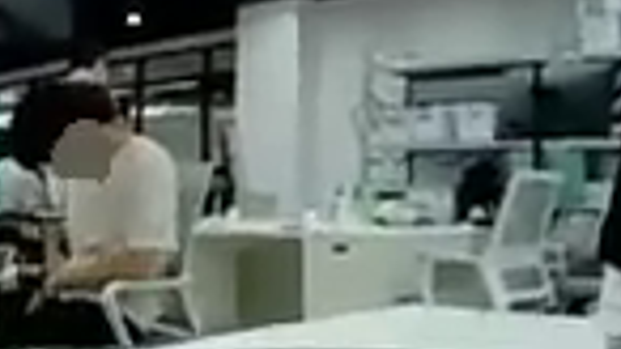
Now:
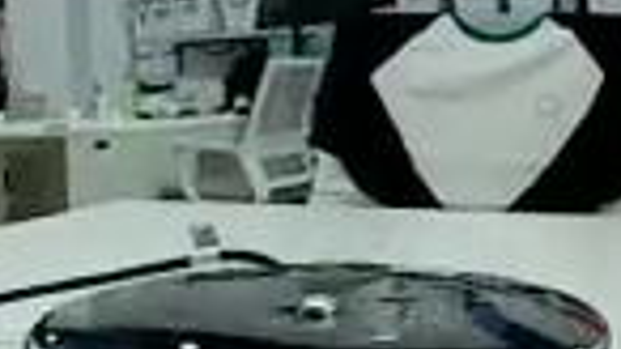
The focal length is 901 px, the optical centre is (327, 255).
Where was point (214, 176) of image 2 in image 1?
[452, 285]
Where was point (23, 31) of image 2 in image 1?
[253, 131]
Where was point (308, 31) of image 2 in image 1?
[547, 145]
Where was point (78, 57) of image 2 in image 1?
[308, 159]
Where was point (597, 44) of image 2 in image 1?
out of view
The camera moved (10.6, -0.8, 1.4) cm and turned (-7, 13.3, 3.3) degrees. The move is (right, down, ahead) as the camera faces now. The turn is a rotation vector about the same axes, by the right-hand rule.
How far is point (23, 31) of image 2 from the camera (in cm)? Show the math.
Match in image 1: (253, 131)
Lens distortion: too large to triangulate
Depth by eye ≈ 580.9 cm
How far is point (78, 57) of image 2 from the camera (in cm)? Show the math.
Match in image 1: (308, 159)
Lens distortion: too large to triangulate
Depth by eye ≈ 590.0 cm
